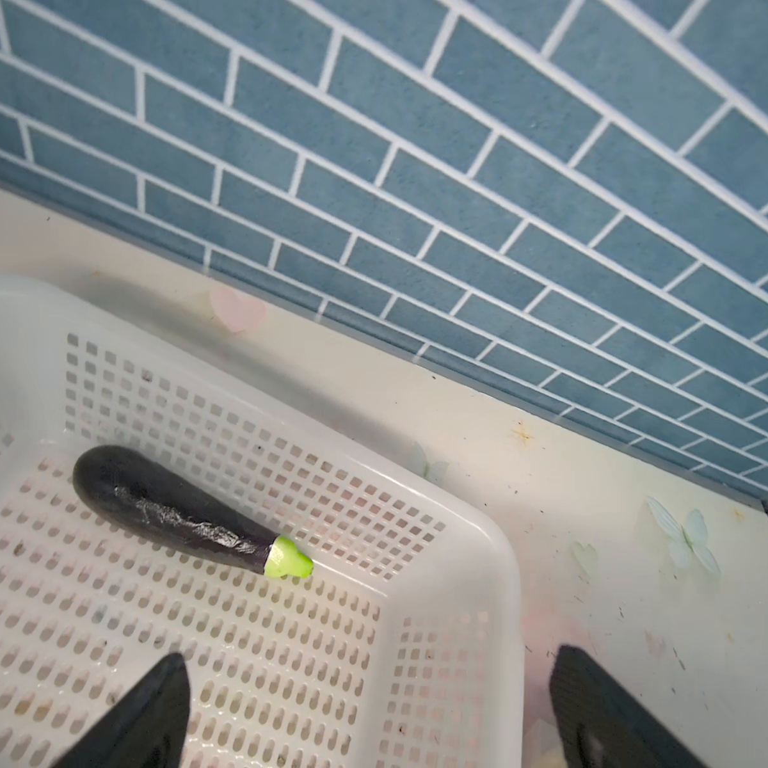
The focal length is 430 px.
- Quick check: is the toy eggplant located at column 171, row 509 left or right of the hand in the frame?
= left
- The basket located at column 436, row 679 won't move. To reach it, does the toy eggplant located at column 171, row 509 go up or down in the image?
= down
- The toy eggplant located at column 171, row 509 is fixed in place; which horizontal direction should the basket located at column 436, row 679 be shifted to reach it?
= left
